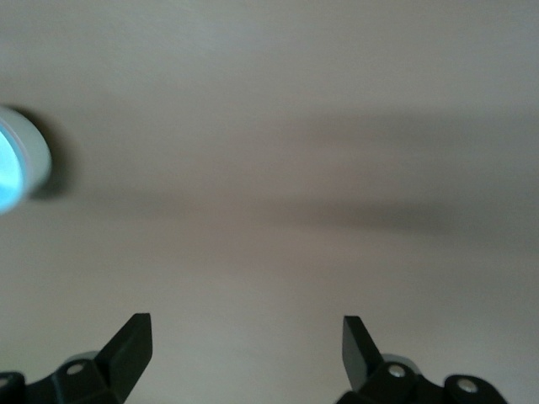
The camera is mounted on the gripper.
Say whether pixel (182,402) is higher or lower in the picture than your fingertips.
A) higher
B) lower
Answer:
B
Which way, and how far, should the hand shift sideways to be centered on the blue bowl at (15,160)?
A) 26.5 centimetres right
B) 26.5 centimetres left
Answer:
B
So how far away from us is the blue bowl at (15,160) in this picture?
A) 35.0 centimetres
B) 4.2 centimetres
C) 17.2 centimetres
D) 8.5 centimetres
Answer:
A
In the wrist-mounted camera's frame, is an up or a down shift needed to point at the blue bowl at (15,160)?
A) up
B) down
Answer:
A
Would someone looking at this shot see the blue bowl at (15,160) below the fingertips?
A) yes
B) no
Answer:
B
